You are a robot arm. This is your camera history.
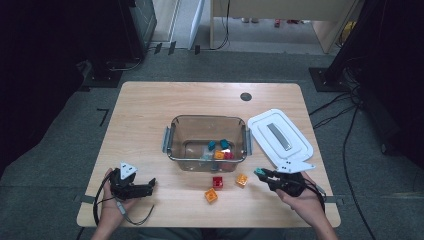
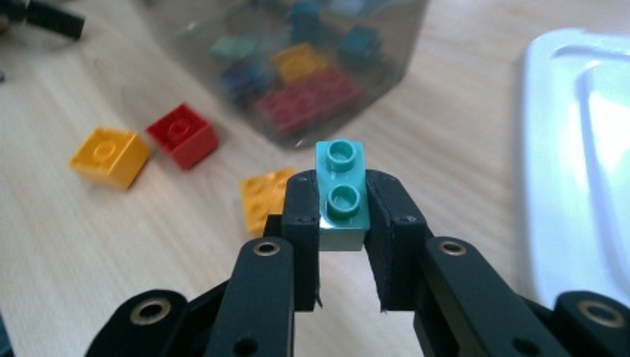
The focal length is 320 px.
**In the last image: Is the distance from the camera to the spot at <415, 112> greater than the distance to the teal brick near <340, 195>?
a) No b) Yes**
b)

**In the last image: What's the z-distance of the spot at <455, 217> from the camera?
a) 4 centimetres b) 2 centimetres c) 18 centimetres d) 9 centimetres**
c)

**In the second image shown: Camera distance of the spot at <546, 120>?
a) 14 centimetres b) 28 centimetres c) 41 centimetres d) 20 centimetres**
d)

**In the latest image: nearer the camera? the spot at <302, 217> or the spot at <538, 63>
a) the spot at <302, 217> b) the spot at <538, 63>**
a)

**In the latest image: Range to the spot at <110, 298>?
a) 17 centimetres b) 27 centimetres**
a)

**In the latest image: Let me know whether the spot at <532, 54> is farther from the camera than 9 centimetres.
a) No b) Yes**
b)

